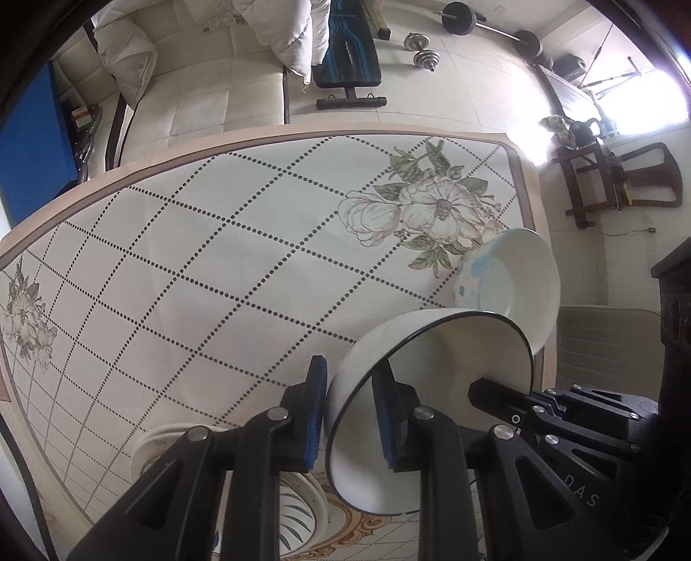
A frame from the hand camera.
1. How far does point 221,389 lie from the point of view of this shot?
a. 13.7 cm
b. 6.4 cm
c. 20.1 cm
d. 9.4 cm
c
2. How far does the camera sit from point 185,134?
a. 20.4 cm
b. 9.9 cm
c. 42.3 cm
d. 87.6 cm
c
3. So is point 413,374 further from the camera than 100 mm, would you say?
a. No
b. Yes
b
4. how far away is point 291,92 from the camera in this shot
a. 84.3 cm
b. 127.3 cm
a
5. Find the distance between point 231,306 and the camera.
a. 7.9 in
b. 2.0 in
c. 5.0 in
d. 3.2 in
a
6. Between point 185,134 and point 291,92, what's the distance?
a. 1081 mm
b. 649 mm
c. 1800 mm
b
